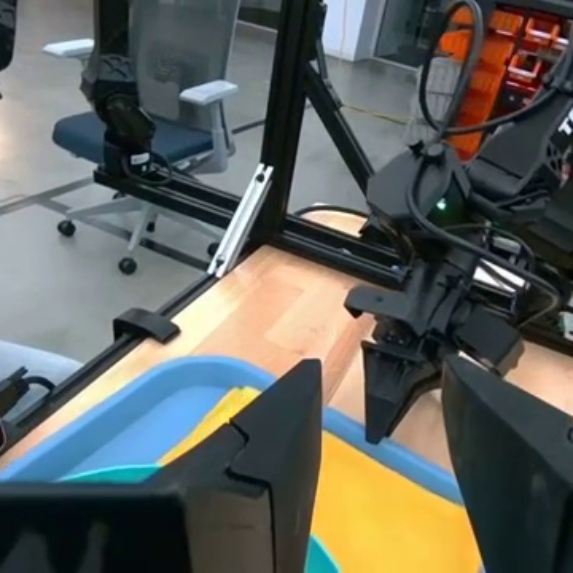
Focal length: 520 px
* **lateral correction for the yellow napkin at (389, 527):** 3.1 centimeters to the right
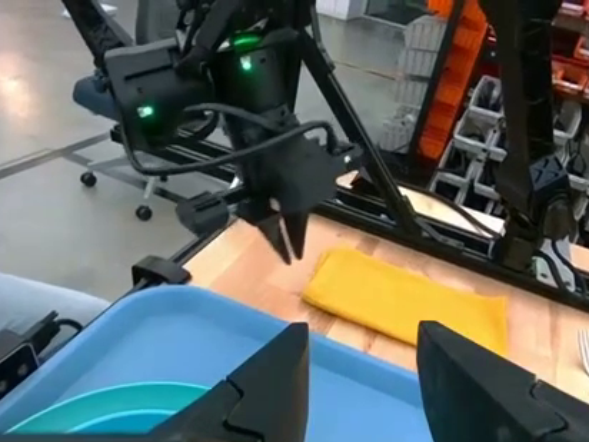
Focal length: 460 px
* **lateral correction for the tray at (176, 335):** 14.4 centimeters to the left
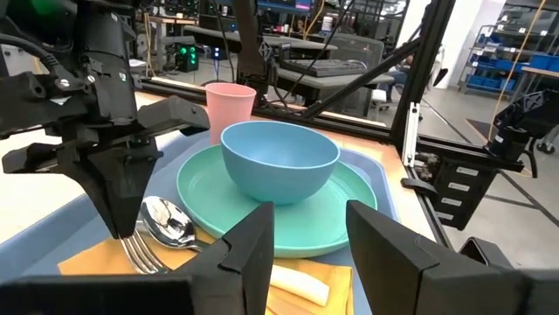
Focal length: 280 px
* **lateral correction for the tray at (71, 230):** 22.0 centimeters to the left
